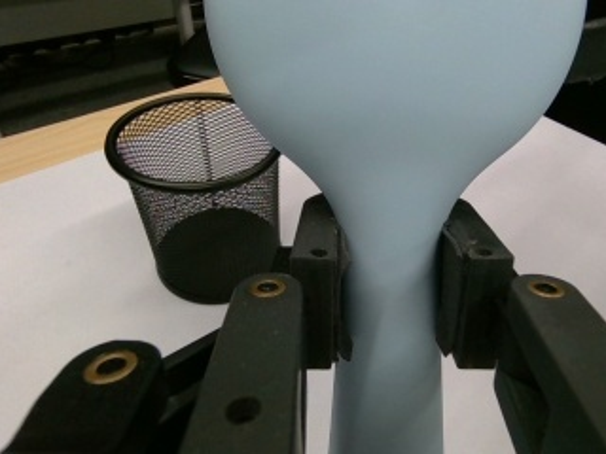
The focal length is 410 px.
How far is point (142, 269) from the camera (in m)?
0.273
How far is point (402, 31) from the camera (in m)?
0.068
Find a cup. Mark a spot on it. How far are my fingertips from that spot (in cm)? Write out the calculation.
Where the fingertips would meet: at (392, 234), depth ≈ 11.2 cm
Cup: at (190, 154), depth ≈ 26.5 cm
Forward = object depth − fingertip depth = 26.5 − 11.2 = 15.3 cm
Right of the fingertips ≈ -11.7 cm
Down from the fingertips ≈ -4.9 cm
Total distance = √(forward² + right² + down²) = √(15.3² + (-11.7)² + (-4.9)²) = 19.9 cm
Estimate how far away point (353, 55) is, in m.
0.069
